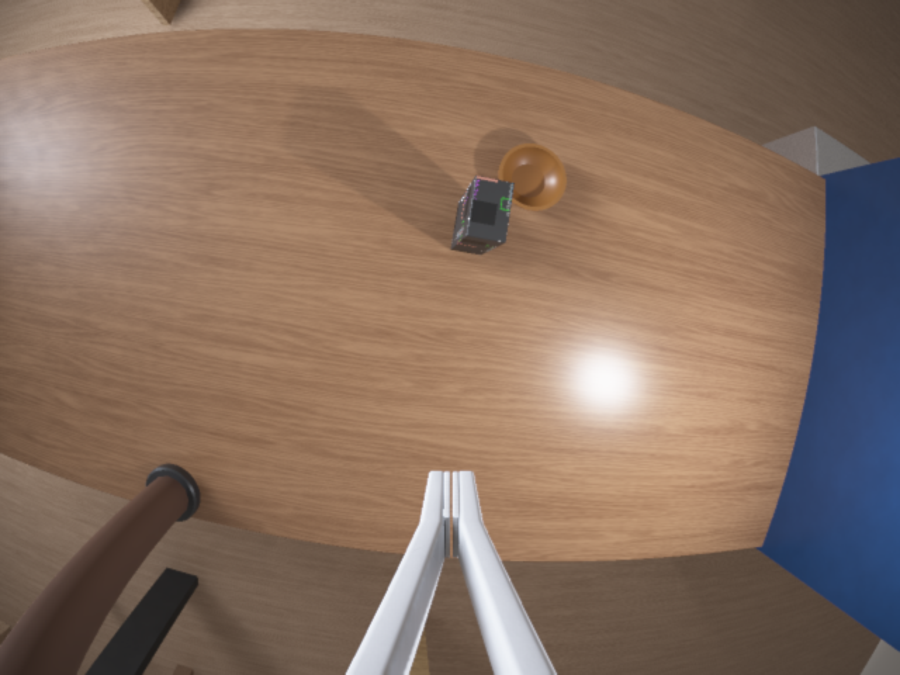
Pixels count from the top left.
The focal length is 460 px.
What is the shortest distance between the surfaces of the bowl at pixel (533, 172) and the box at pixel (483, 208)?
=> 22 millimetres
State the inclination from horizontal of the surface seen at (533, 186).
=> 1°
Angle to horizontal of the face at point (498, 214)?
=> 0°
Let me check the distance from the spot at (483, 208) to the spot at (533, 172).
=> 190 millimetres
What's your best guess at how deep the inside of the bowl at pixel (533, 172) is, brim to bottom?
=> 24 millimetres
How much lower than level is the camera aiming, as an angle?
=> 82°
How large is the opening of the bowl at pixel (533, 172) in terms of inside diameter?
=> 83 millimetres
